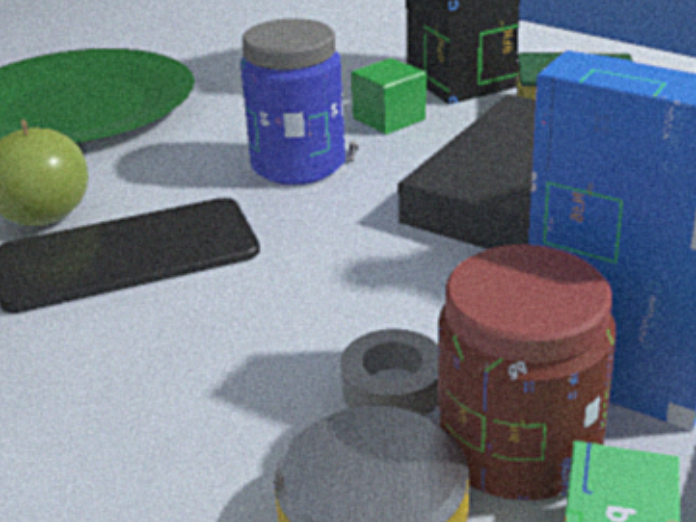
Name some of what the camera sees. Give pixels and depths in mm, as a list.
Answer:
- phone (122, 255): 658 mm
- plate (72, 95): 885 mm
- cube (388, 95): 785 mm

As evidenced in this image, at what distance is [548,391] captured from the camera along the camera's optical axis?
0.43m

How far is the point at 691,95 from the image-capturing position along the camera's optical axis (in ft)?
1.41

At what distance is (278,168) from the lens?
2.393 ft

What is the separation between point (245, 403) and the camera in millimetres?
545

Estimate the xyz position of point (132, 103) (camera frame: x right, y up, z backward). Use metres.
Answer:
(-0.182, 0.134, -0.866)

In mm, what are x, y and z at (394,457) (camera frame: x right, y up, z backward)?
(21, -86, -457)

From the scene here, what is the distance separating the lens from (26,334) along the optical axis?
0.61 metres

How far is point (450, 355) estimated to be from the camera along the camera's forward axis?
0.45m

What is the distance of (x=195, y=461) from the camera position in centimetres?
51.2

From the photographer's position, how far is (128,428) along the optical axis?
1.753 feet
